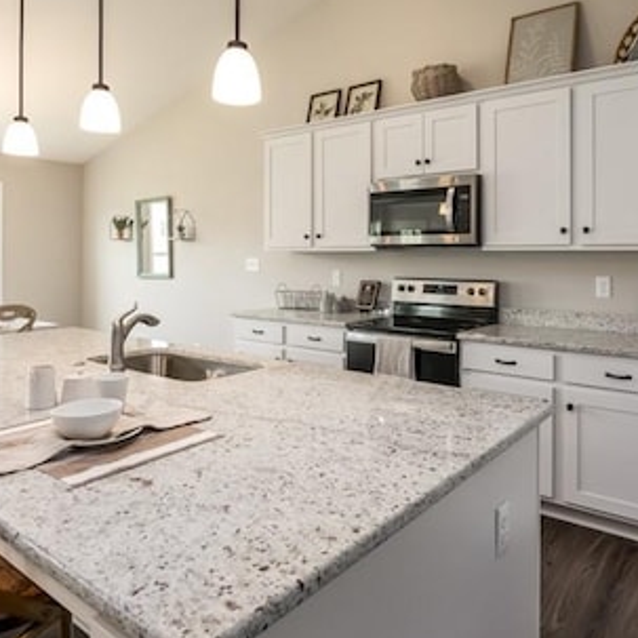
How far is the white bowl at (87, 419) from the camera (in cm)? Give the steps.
Edges: (50, 418), (122, 415)
Real size ≈ 15.0 cm
Apparent size = √((122 - 50)² + (418 - 415)²) = 72 px
Focal length ≈ 580 px
Distance from the camera = focal length · real size / apparent size = 580 · 15.0 / 72 = 120.8 cm
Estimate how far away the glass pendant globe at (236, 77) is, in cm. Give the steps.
Edges: (236, 40), (236, 107)
Real size ≈ 20.1 cm
Apparent size = 107 - 40 = 67 px
Distance from the camera = focal length · real size / apparent size = 580 · 20.1 / 67 = 174.0 cm
